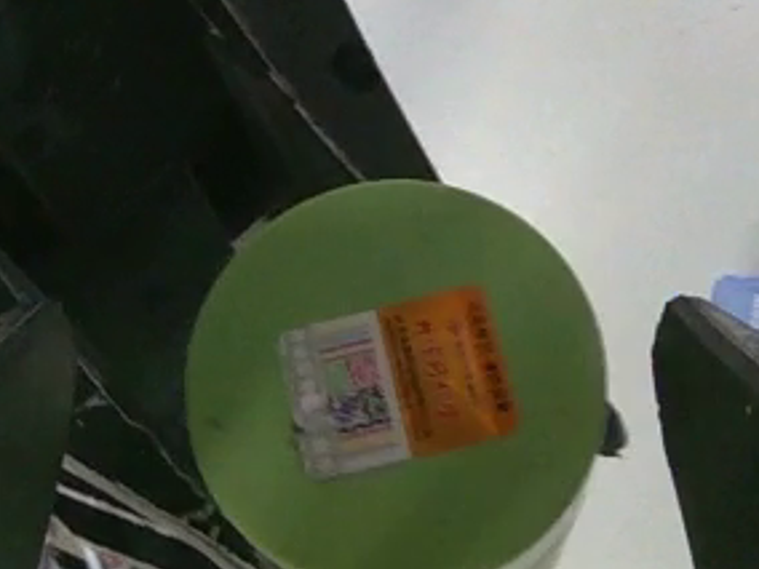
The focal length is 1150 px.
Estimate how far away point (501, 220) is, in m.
0.139
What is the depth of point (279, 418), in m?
0.132
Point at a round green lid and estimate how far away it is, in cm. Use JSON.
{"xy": [394, 364], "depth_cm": 13.3}
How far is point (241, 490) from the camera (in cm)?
13.0
